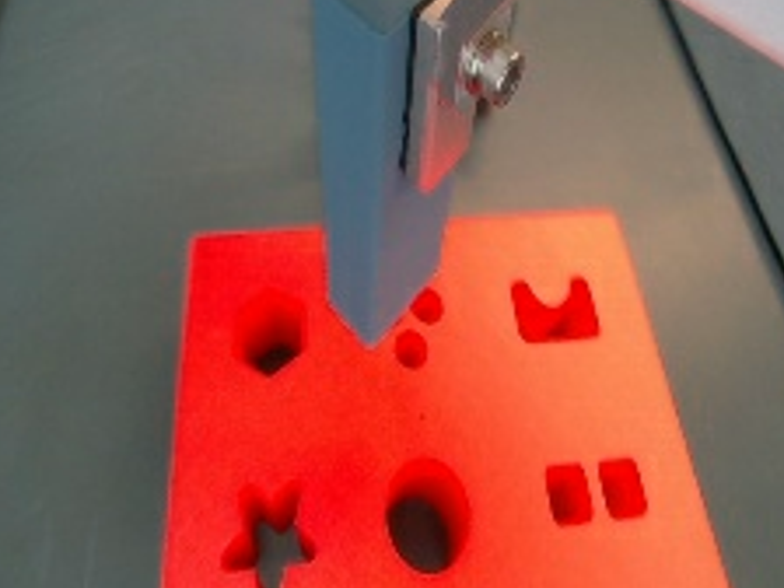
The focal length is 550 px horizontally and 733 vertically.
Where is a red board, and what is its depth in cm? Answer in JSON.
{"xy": [523, 400], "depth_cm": 25.1}
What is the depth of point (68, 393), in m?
0.292
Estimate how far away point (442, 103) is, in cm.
12.0
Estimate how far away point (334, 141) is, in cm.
14.2
